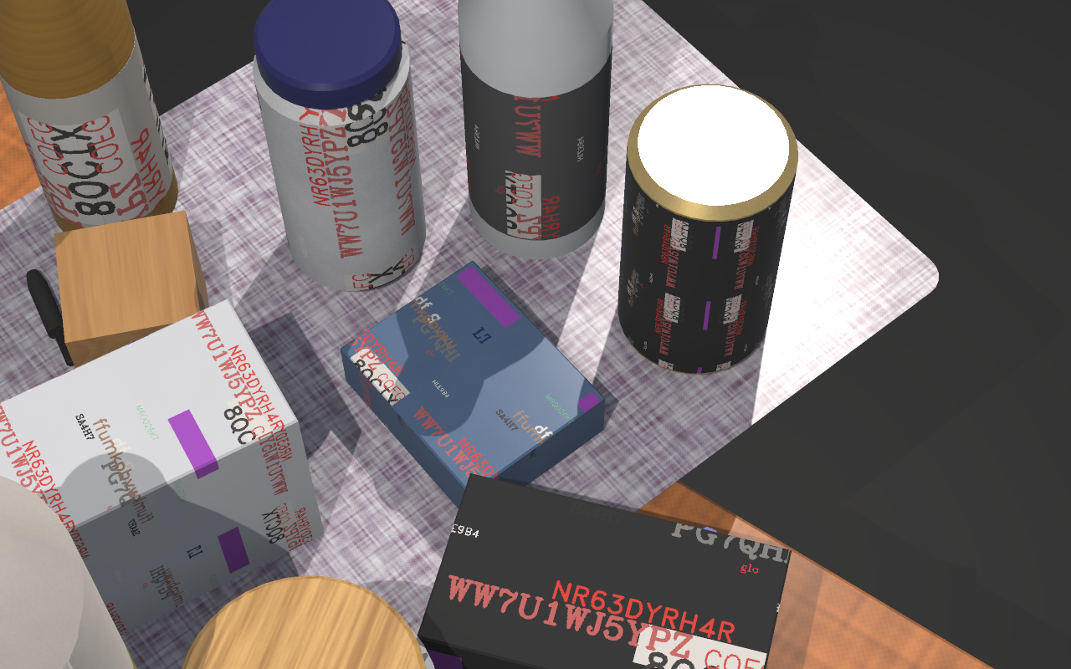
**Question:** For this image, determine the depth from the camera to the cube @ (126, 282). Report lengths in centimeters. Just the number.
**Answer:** 76.7

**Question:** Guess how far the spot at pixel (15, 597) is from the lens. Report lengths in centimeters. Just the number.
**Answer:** 47.7

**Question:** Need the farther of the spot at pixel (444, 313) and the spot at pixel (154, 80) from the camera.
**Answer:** spot at pixel (154, 80)

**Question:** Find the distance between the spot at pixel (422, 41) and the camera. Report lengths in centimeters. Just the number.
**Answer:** 90.5

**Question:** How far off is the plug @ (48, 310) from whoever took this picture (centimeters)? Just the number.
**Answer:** 81.5

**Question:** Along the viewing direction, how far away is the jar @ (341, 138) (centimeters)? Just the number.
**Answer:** 73.1

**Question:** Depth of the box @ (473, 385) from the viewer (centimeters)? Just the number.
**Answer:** 77.0

